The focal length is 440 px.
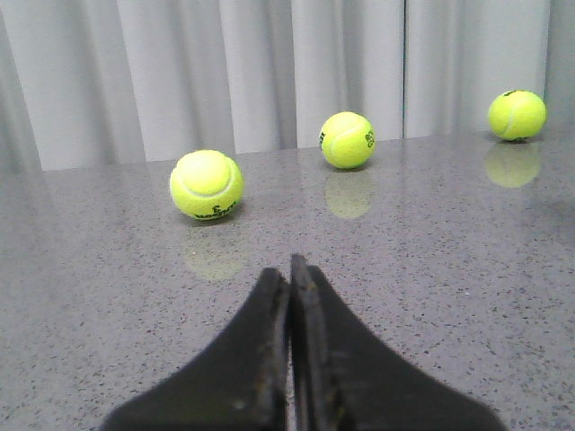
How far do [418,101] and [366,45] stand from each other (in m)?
0.11

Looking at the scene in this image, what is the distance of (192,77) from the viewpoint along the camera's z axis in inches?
25.62

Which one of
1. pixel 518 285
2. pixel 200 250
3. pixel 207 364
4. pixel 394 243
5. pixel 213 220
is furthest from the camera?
pixel 213 220

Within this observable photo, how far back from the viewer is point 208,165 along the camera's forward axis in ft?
1.38

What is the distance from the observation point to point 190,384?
63 mm

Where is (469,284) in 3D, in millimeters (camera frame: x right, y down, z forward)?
(120, 59, 293)

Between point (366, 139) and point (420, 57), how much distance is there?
191 millimetres

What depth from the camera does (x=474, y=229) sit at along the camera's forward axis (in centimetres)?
36.5

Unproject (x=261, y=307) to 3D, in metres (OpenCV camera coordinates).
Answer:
(-0.006, 0.024, 0.093)

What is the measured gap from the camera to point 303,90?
64.4 centimetres

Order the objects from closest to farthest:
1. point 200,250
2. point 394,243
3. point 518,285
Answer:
1. point 518,285
2. point 394,243
3. point 200,250

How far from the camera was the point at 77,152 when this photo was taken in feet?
2.23

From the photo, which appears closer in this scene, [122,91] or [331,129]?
[331,129]

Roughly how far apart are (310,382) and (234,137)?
24.06 inches

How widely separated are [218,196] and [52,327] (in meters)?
0.17

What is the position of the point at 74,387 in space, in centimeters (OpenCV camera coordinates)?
(-11.7, 10.4, 24.2)

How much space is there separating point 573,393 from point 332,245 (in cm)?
19.3

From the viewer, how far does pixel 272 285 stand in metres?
0.10

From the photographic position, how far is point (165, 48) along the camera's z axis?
625mm

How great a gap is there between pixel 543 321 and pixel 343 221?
0.617 ft

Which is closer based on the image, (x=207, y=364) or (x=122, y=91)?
(x=207, y=364)

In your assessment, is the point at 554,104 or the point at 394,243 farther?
the point at 554,104

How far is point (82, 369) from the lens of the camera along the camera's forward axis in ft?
0.83
